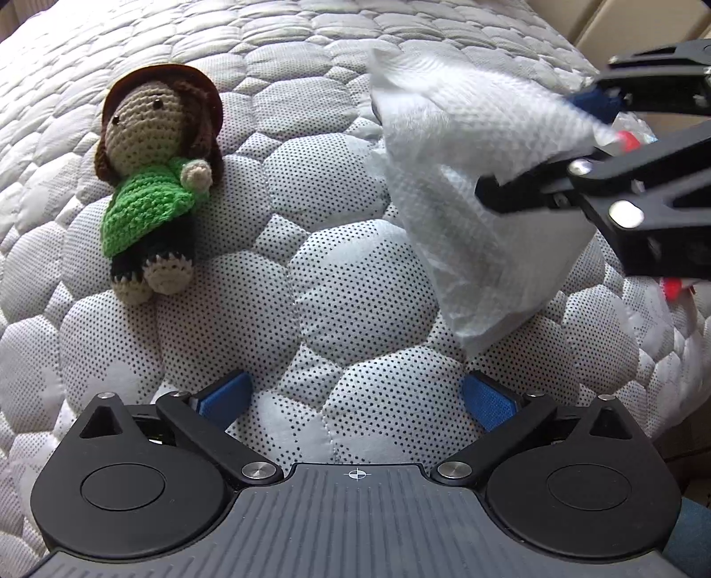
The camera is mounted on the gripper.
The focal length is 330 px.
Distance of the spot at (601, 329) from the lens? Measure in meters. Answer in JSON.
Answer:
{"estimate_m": 0.169}
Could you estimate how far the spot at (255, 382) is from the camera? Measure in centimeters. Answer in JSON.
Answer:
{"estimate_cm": 14.0}
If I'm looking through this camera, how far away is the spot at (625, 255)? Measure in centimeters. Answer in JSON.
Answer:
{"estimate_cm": 6.2}
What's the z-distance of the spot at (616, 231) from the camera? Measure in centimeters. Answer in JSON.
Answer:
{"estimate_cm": 6.2}
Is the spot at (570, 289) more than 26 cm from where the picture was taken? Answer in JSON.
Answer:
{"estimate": false}
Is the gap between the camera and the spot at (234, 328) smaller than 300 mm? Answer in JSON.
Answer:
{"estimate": true}
